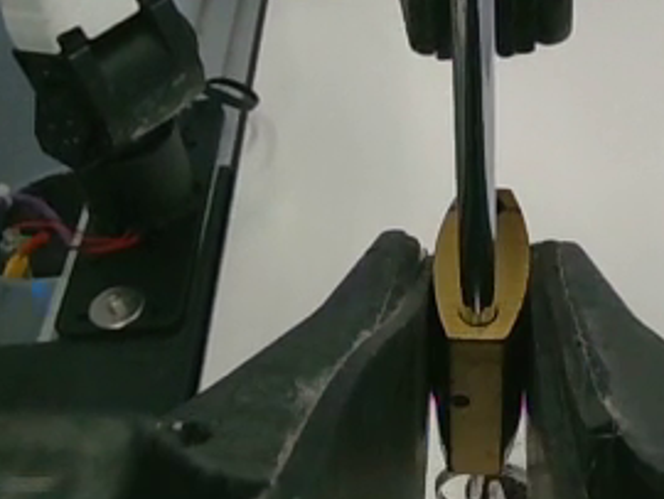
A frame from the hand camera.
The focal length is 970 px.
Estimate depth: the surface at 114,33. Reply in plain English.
It's about 50.9 centimeters away.
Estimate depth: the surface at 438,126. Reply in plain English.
It's about 65.4 centimeters away.
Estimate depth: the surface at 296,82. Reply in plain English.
It's about 71.0 centimeters away.
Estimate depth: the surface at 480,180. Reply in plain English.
It's about 11.6 centimeters away.
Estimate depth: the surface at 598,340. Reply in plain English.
It's about 9.6 centimeters away.
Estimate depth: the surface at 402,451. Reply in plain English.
It's about 9.9 centimeters away.
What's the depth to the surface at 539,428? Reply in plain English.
I'd estimate 11.8 centimeters.
